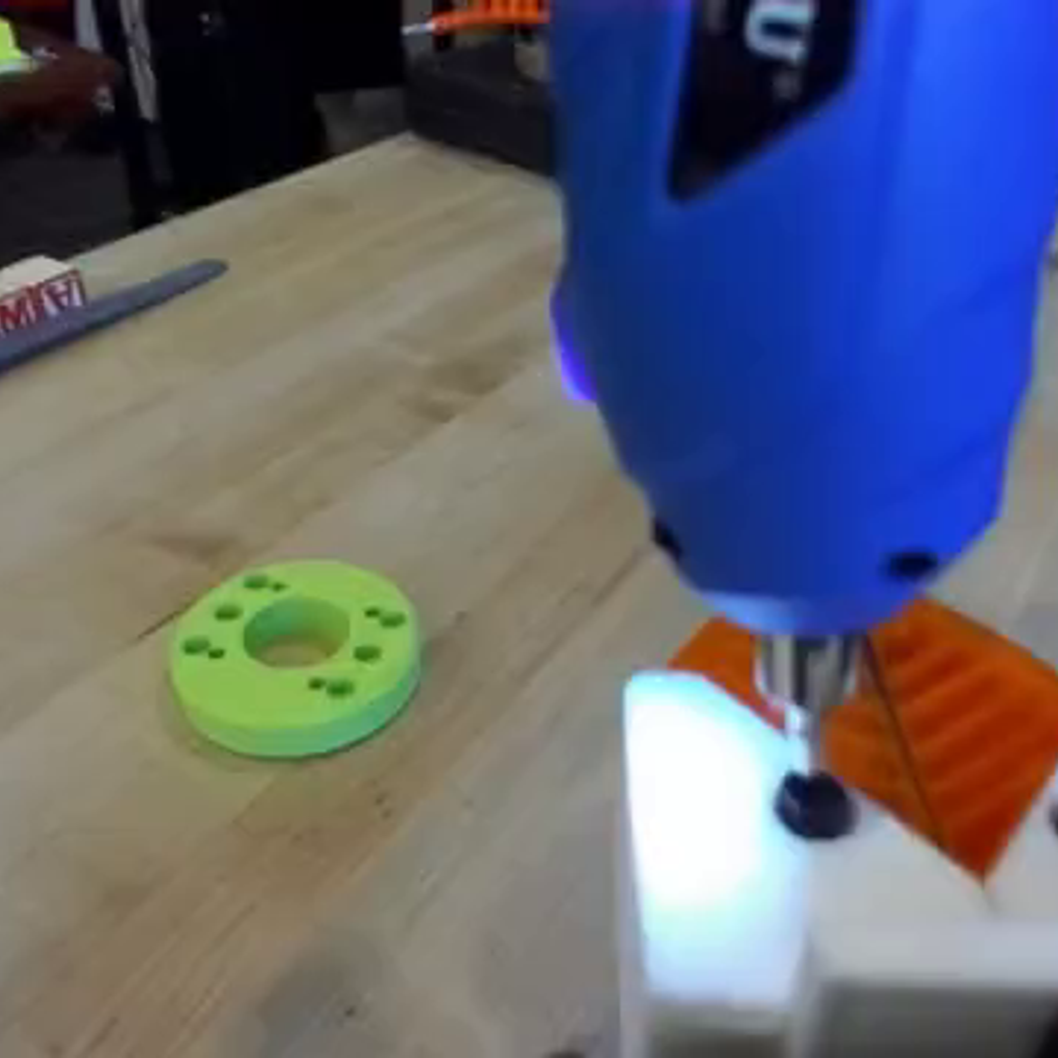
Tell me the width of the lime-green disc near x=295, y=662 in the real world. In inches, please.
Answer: 3.4in
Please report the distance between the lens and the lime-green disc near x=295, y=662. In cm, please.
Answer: 40.0cm
